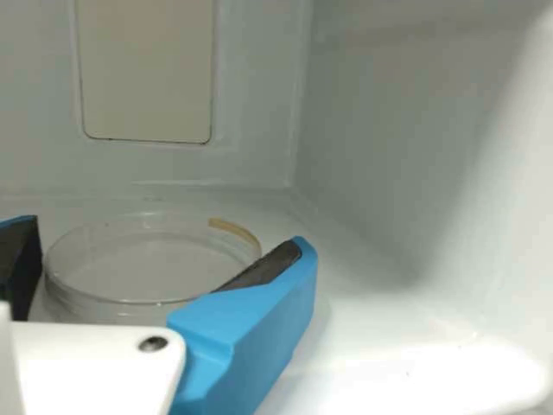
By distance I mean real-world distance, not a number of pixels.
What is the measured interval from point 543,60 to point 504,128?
28 millimetres

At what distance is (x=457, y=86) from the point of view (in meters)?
0.182

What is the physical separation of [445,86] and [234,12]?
7.20 inches

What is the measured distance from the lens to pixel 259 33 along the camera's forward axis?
1.017 feet

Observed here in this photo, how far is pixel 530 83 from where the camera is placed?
149 millimetres

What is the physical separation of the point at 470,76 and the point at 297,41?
17.4 centimetres

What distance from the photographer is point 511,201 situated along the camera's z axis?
155mm

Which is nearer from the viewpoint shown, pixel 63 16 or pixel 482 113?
pixel 482 113

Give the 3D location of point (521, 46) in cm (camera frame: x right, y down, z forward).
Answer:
(9.6, -6.3, 15.2)

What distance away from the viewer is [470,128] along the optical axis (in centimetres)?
17.4

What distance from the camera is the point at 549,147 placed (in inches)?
5.59

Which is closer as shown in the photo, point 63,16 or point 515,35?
point 515,35

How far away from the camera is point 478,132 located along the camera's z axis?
0.170m

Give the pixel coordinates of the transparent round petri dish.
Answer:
(143, 269)

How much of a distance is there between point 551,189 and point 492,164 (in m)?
0.026

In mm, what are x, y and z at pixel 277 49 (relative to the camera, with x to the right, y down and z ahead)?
(1, -127, 317)

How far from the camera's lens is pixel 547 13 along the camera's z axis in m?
0.142
